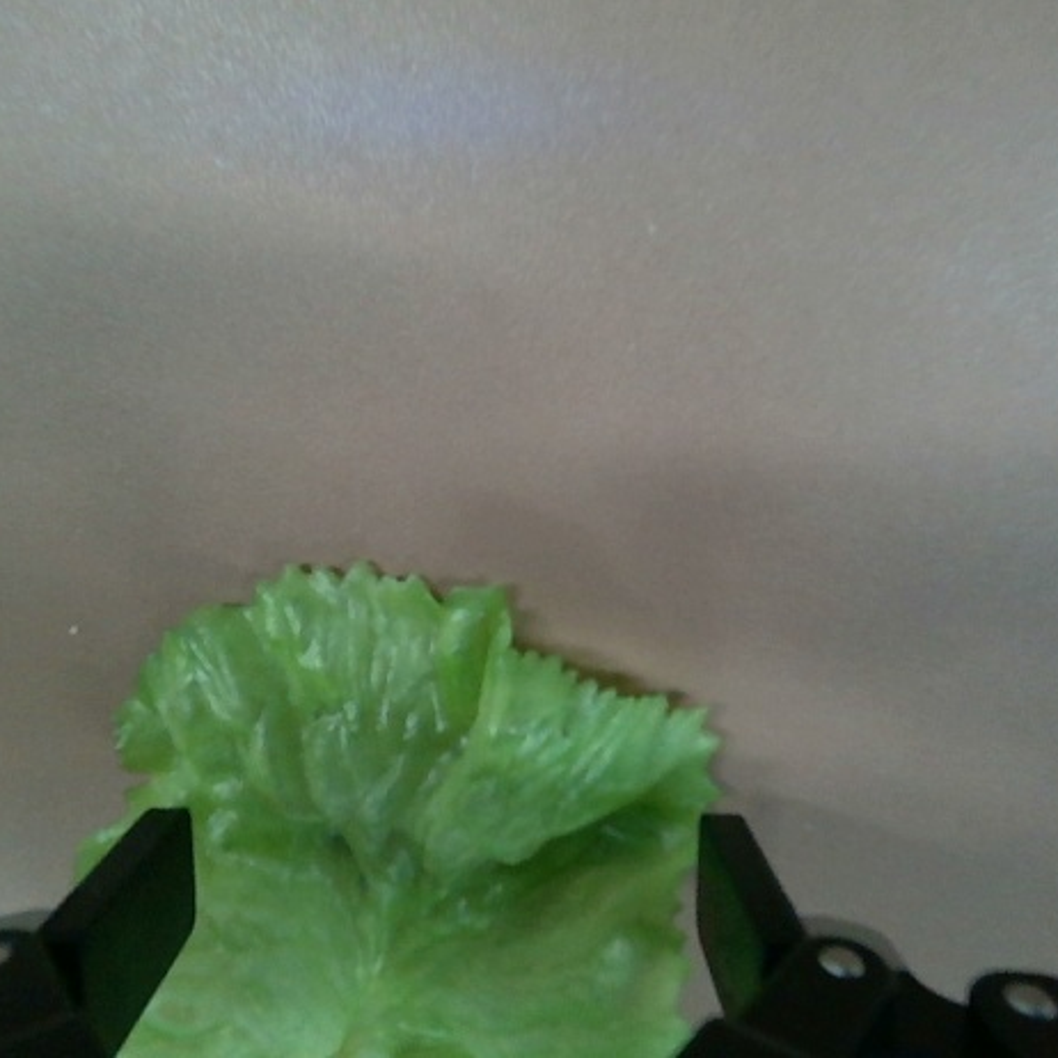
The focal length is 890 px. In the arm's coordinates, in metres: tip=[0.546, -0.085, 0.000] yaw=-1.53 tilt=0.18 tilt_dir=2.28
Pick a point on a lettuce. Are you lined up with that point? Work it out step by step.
Lettuce: pixel (447, 827)
Spot straight below the gripper: (453, 834)
Error right in the picture ~ 0.000 m
Error up in the picture ~ 0.005 m
Picture right, in the arm's axes = (cos(yaw), sin(yaw)) = (cos(-1.53), sin(-1.53)) = (0.041, -0.999)
Picture up, in the arm's axes = (-sin(yaw), cos(yaw)) = (0.999, 0.041)
Move = error right * picture right + error up * picture up = 0.000 * (0.041, -0.999) + 0.005 * (0.999, 0.041) = (0.005, 0.000) m
New position = tip + move = (0.546, -0.085) + (0.005, 0.000) = (0.551, -0.085) m
Distance to move = sqrt(0.005**2 + 0.000**2) = 0.005 m
Lined up (within 0.02 m)? 0.005 < 0.02, so yes
